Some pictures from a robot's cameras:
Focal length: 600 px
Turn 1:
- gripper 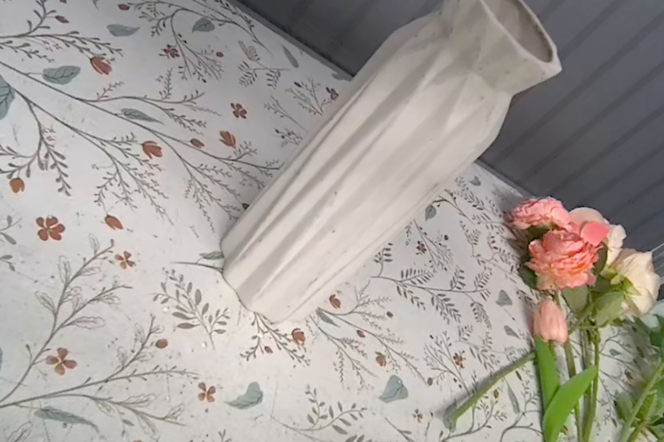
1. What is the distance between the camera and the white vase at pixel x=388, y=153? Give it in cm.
It's roughly 32.0 cm from the lens.
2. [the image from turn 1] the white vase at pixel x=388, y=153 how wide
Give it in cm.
Around 7.5 cm across.
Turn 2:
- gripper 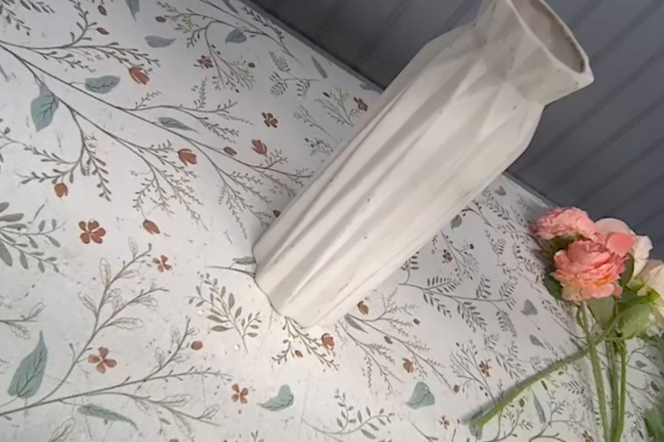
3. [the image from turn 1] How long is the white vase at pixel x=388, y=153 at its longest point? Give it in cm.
Roughly 24.5 cm.
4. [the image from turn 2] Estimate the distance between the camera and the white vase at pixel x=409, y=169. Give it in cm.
Somewhere near 33.2 cm.
